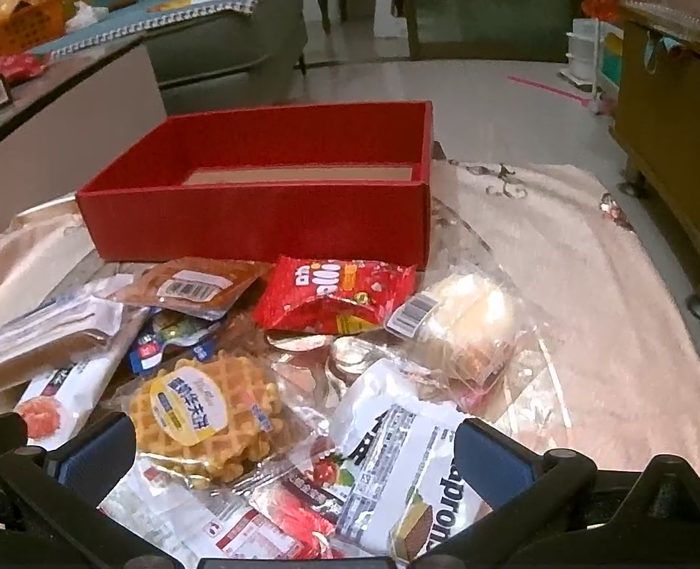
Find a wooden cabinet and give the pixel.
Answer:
[697, 112]

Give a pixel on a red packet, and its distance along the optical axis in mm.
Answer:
(333,291), 332 mm

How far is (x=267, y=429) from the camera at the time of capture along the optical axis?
0.235 m

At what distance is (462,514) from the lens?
200 millimetres

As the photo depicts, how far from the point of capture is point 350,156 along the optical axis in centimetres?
49.9

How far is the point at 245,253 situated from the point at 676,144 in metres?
0.685

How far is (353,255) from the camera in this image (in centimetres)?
35.6

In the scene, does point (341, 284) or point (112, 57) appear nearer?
point (341, 284)

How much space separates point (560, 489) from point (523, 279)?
0.929ft

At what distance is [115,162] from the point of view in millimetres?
410

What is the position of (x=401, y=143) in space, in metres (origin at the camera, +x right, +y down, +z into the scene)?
(0.054, -0.142, 0.482)

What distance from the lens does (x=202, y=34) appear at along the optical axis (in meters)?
0.865

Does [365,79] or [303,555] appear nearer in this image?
[303,555]

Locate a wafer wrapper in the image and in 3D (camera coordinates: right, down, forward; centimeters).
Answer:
[399, 470], at (2.4, 8.4, 21.4)

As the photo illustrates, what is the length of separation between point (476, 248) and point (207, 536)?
279 millimetres

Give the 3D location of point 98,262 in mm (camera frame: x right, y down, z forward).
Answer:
(-227, -22, 408)

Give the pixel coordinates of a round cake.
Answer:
(465, 317)

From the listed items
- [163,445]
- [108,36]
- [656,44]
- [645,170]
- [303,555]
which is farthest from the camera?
[108,36]

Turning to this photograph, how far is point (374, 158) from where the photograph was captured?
49.7cm

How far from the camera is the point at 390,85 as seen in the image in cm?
158.2

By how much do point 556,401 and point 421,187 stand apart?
0.157m

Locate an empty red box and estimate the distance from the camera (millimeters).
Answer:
(260, 205), 344 millimeters

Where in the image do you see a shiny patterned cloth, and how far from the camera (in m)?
[597,291], 0.326 m
